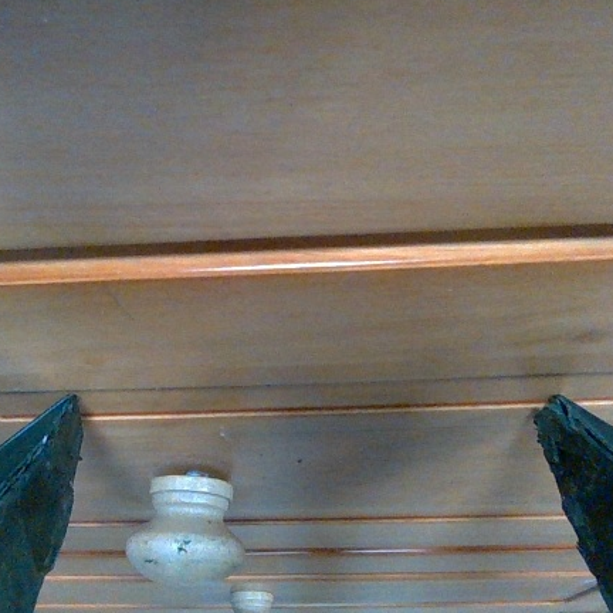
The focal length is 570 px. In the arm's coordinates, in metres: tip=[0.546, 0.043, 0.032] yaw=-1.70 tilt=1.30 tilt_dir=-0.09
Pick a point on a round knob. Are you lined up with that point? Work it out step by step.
Round knob: at (185, 535)
Going straight down, the gripper lands at: (298, 406)
Offset right in the image ≈ -0.025 m
Offset up in the image ≈ -0.012 m
Image right, in the arm's axes = (cos(yaw), sin(yaw)) = (cos(-1.70), sin(-1.70)) = (-0.129, -0.992)
Image up, in the arm's axes = (-sin(yaw), cos(yaw)) = (0.992, -0.129)
Move = offset right × image right + offset up × image up = -0.025 × (-0.129, -0.992) + (-0.012) × (0.992, -0.129) = (-0.009, 0.026) m
New position = tip + move = (0.546, 0.043) + (-0.009, 0.026) = (0.537, 0.069) m
Length of the move = √((-0.009)² + 0.026²) = 0.028 m
Lined up (within 0.02 m)? 0.028 ≥ 0.02, so no
